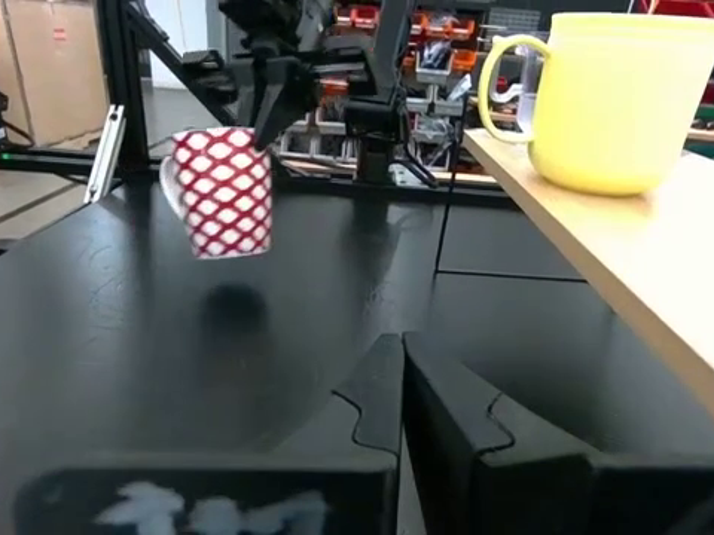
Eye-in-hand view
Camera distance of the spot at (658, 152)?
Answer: 26.7 cm
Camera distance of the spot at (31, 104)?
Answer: 323.8 cm
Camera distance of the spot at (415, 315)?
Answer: 43.6 cm
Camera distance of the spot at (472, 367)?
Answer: 37.1 cm
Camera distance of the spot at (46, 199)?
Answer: 287.1 cm
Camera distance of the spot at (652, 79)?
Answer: 24.7 cm
